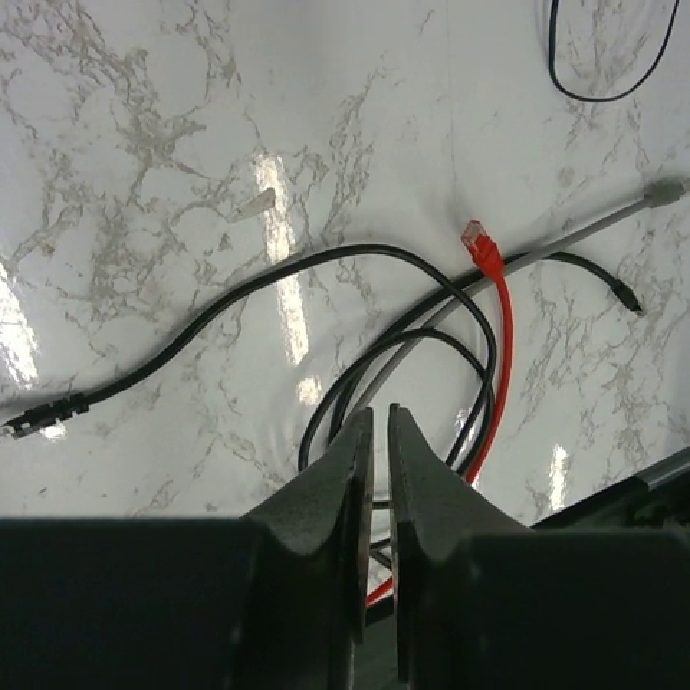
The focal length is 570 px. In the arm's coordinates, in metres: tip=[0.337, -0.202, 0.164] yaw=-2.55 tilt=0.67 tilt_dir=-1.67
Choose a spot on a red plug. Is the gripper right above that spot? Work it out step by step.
Red plug: pixel (483, 250)
Going straight down, the gripper lands at: (242, 281)
Offset right in the image ≈ 0.122 m
Offset up in the image ≈ 0.008 m
Image right, in the arm's axes = (cos(yaw), sin(yaw)) = (cos(-2.55), sin(-2.55)) = (-0.830, -0.558)
Image up, in the arm's axes = (-sin(yaw), cos(yaw)) = (0.558, -0.830)
Move = offset right * image right + offset up * image up = 0.122 * (-0.830, -0.558) + 0.008 * (0.558, -0.830) = (-0.097, -0.075) m
Target = tip + move = (0.337, -0.202) + (-0.097, -0.075) = (0.240, -0.277) m
Length of the move = sqrt((-0.097)^2 + (-0.075)^2) = 0.123 m
Lined up (within 0.02 m)? 0.123 >= 0.02, so no
